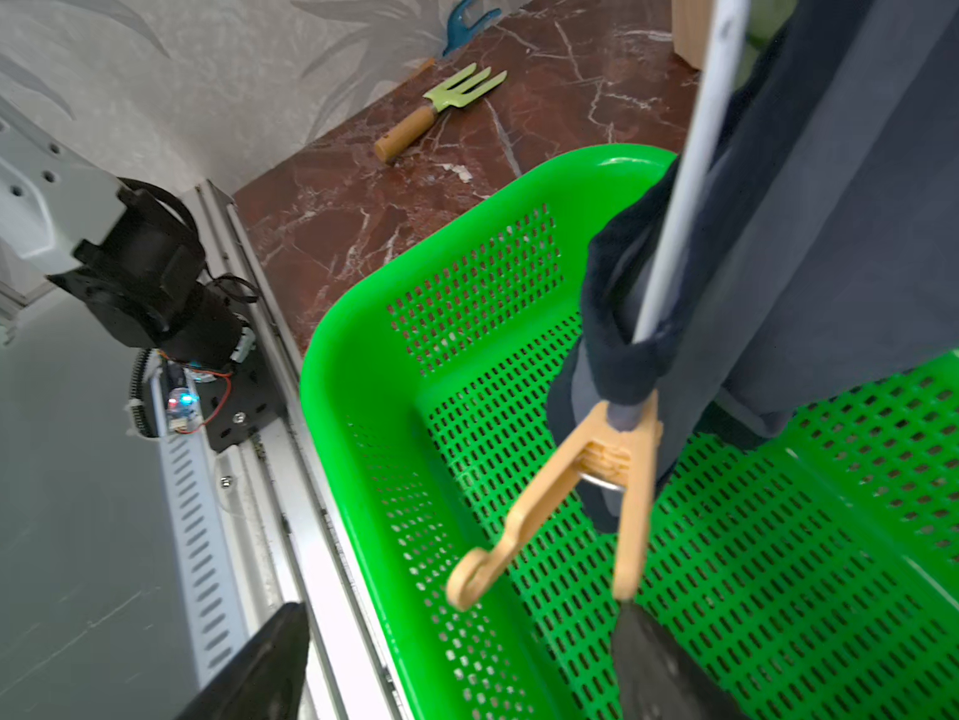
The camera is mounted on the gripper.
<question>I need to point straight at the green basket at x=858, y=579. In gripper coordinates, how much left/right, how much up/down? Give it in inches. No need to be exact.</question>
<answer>To line the gripper up with the green basket at x=858, y=579 in its own frame, it should move 8 inches right and 4 inches down.</answer>
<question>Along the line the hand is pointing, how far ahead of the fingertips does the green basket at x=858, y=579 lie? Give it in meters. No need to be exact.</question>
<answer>That'd be 0.09 meters.</answer>
